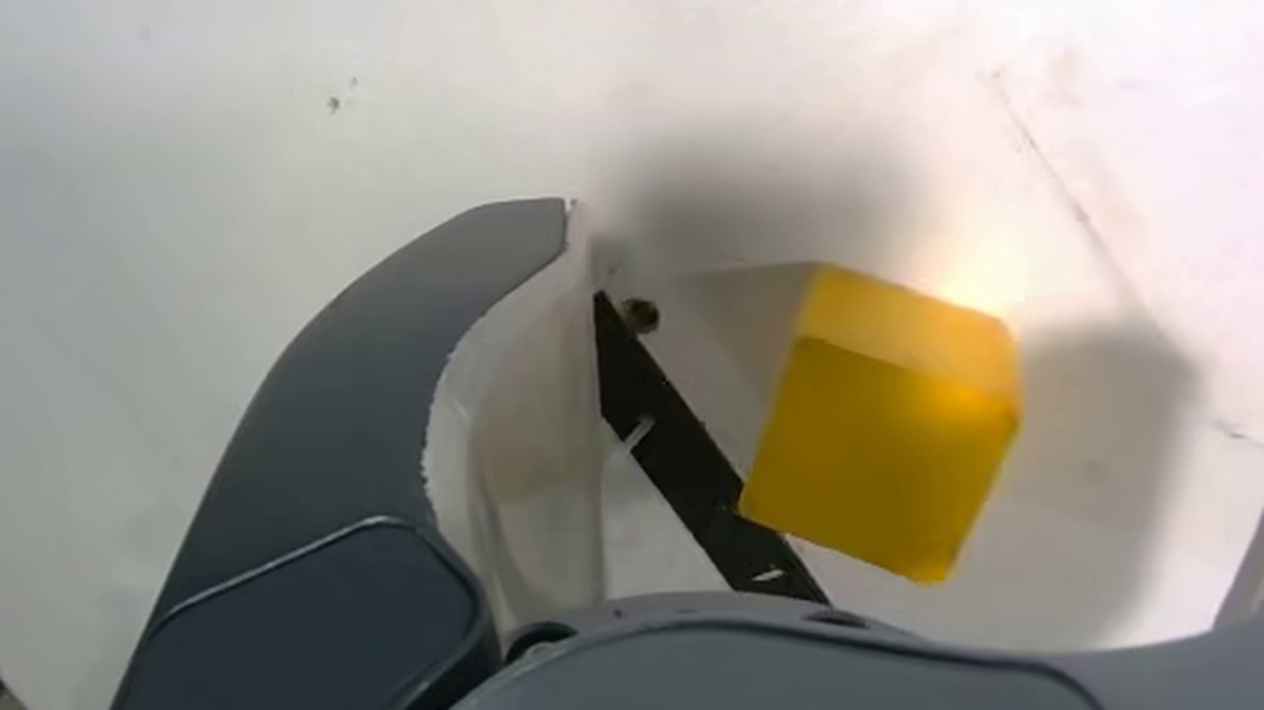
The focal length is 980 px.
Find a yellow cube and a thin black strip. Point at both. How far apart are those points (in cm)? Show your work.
Yellow cube: at (898, 399), depth ≈ 17.1 cm
Thin black strip: at (676, 452), depth ≈ 23.5 cm
Difference in the image plane ≈ 3.8 cm
Depth difference = 23.5 - 17.1 = 6.4 cm
Distance = sqrt(difference in the image plane^2 + depth difference^2) = sqrt(3.8^2 + 6.4^2) = 7.4 cm
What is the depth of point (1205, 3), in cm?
16.9
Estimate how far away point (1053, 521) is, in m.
0.212
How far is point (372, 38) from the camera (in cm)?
22.0
